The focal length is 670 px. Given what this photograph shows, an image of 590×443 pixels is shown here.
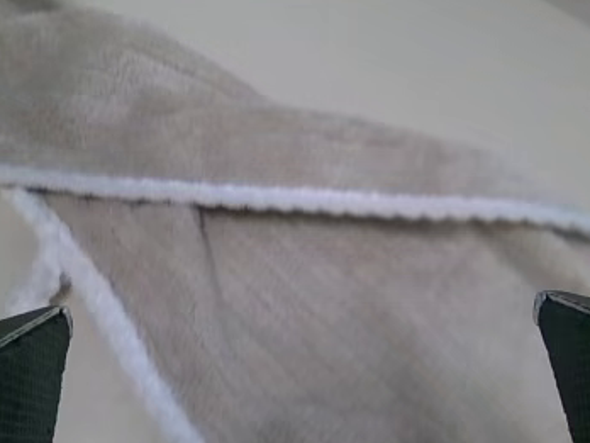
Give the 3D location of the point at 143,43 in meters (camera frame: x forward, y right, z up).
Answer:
(0.341, -0.076, 0.089)

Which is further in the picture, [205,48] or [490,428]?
[205,48]

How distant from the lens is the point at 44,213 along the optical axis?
0.825 feet

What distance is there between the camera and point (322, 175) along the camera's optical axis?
0.291m

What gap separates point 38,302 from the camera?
0.221m

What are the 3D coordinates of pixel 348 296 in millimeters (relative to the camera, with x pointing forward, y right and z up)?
(249, 19, -28)

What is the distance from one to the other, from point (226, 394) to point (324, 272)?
6.6 centimetres

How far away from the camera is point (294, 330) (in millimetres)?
233

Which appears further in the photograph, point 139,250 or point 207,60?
point 207,60

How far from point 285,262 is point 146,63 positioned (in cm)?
13.6

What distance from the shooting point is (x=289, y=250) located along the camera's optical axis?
258 mm

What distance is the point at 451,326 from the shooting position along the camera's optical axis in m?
0.250

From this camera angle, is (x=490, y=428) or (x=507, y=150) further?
(x=507, y=150)

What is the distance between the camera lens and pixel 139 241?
0.247 meters

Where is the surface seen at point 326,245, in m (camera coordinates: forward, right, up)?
(0.264, 0.012, -0.010)

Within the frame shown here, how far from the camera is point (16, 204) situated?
252 mm

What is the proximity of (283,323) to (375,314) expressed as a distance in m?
0.035

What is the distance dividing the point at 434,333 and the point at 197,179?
11.0cm

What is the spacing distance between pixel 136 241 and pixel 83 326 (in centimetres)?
4.1

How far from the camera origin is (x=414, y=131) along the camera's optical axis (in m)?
0.337

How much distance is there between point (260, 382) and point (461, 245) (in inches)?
4.49
